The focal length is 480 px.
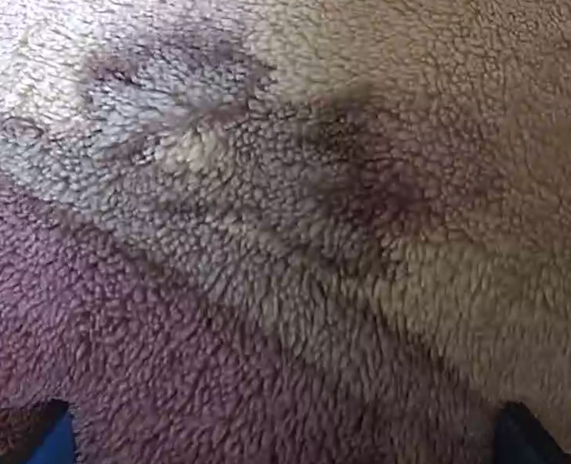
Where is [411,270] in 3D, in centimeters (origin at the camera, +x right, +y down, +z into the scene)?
(2.5, 0.7, 9.3)

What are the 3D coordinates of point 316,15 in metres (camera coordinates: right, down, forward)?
(0.008, -0.053, 0.110)

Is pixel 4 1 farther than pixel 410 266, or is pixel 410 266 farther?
pixel 4 1

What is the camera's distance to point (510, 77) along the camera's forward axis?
105 millimetres

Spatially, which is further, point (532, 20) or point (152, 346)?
point (532, 20)

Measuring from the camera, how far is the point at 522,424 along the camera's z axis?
79 millimetres

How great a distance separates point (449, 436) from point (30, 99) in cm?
12.3

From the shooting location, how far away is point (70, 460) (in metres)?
0.08

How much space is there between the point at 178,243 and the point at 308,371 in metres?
0.04

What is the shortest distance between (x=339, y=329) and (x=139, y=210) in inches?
1.87

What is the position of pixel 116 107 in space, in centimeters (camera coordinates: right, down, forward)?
(-3.9, -2.9, 10.5)

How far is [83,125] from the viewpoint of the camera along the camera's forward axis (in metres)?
0.10

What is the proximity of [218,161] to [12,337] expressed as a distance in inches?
2.33

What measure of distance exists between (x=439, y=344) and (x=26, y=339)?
8.6 cm

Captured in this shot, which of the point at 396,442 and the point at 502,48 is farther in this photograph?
the point at 502,48

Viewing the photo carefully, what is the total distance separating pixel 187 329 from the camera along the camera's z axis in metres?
0.09

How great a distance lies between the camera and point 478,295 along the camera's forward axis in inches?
3.61

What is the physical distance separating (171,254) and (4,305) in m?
0.04

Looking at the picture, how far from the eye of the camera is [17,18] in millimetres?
116

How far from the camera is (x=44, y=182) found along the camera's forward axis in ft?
0.33

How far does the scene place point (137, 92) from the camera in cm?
10.5
